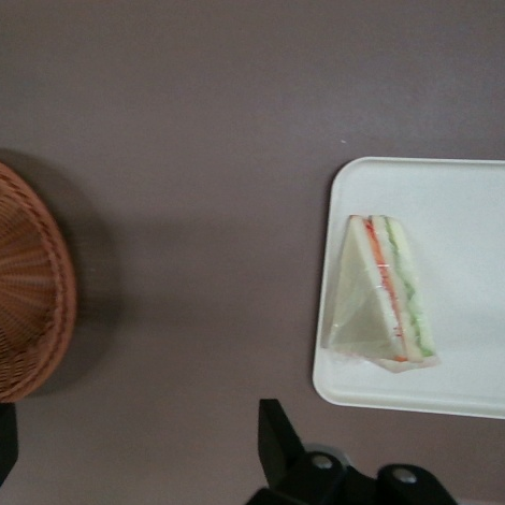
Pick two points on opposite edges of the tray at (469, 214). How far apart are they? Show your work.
Actual span ≈ 26.8 cm
Opposite edges: (425, 411), (432, 161)
Span in the image = √((432 - 425)² + (411 - 161)²) = 250 px
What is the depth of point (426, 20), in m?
0.377
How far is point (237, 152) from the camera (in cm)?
42.3
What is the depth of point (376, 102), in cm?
39.6
